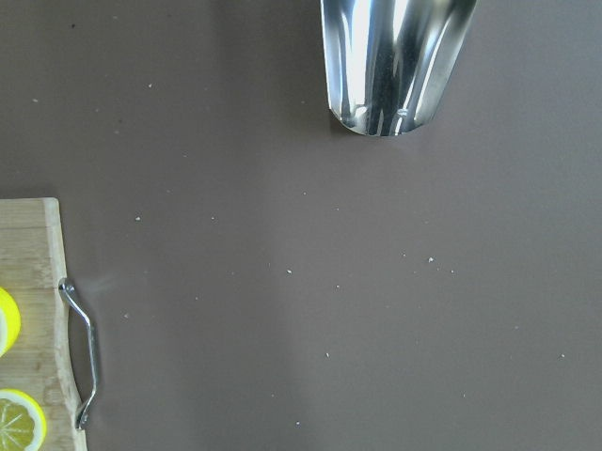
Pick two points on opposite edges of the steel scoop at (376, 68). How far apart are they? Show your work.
True size ≈ 8.0 cm
Edge pixels: (325, 68), (451, 68)
Size in the image = 451 - 325 = 126 px
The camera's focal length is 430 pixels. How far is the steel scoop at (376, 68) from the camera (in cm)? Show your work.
Depth = focal length × true size / size in the image = 430 × 8.0 / 126 = 27.3 cm
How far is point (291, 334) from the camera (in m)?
0.33
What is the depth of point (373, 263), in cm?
31.6
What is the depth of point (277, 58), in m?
0.30
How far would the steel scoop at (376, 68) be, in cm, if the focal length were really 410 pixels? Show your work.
Depth = focal length × true size / size in the image = 410 × 8.0 / 126 = 26.0 cm
